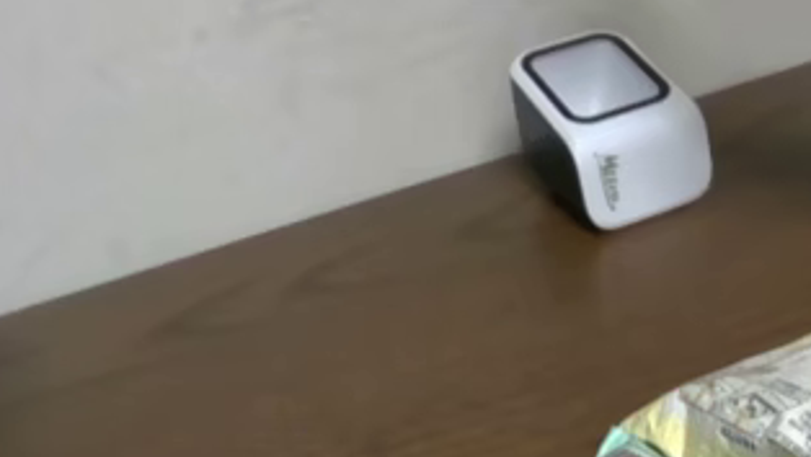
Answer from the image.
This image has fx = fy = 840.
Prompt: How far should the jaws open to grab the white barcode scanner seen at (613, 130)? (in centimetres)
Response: Approx. 10.7 centimetres.

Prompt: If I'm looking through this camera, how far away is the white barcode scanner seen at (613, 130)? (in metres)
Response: Approx. 0.478 metres.

